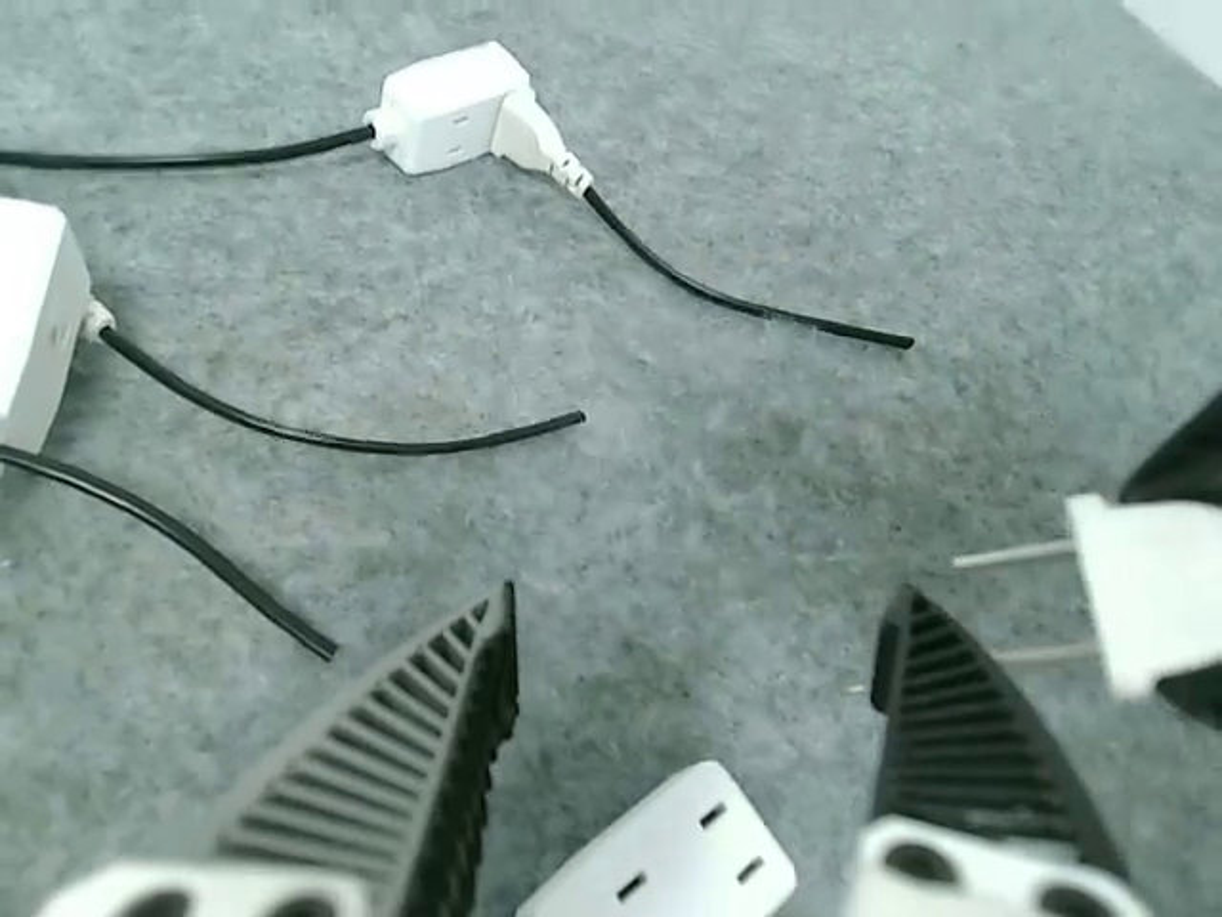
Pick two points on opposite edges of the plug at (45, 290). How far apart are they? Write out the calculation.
Real span ≈ 4.9 cm
Opposite edges: (45, 205), (45, 440)
Span in the image = 440 - 205 = 235 px
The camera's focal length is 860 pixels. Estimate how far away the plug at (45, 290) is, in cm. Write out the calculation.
Distance from the camera = focal length × real span / span in the image = 860 × 4.9 / 235 = 17.9 cm
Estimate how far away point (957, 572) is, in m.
0.251
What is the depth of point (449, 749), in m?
0.088
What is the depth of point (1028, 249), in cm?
36.7
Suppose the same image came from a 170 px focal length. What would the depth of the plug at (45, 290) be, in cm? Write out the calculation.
Distance from the camera = focal length × real span / span in the image = 170 × 4.9 / 235 = 3.5 cm
